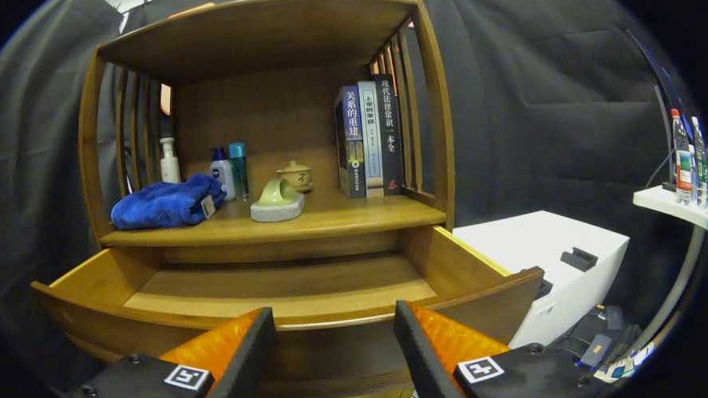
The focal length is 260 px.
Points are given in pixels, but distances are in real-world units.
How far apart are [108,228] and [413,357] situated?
50.3cm

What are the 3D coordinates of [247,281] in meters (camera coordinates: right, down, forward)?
(-0.182, 0.164, 0.402)

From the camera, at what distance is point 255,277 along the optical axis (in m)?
0.421

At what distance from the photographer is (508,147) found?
106.0cm

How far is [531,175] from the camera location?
42.20 inches

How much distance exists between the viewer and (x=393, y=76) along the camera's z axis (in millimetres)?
477

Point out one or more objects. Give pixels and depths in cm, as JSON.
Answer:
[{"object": "pulled-out drawer", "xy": [286, 290], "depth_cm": 37.8}, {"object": "blue towel", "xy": [166, 203], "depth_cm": 32.9}, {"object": "tabletop", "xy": [366, 214], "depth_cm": 38.5}]

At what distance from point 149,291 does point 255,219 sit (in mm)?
265

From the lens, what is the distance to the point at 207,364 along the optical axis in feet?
0.233

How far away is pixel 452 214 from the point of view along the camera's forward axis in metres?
0.344

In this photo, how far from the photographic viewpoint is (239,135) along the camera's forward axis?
24.64 inches

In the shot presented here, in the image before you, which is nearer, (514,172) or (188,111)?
(188,111)

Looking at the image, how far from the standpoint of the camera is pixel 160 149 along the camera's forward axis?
48.8 cm

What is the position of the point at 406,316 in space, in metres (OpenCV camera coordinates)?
(0.029, 0.071, 0.125)

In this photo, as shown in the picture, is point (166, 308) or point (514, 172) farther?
point (514, 172)

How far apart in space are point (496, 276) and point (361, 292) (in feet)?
0.693

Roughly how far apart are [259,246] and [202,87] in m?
0.533
